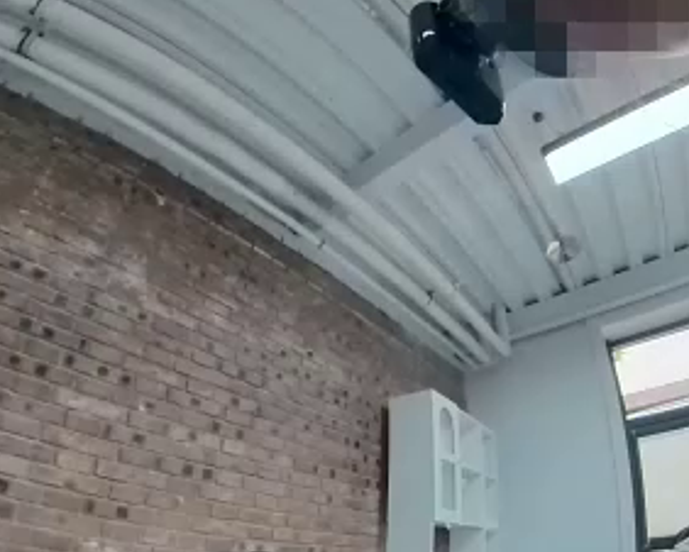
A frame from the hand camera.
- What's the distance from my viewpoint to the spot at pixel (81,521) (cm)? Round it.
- 72 cm
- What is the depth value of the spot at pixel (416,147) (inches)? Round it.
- 78 in
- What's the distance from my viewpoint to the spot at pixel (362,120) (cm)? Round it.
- 201 cm
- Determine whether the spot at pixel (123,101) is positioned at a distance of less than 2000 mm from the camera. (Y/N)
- Y
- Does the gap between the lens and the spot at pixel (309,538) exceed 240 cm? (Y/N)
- N
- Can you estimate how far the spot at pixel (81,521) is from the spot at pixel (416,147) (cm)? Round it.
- 215 cm
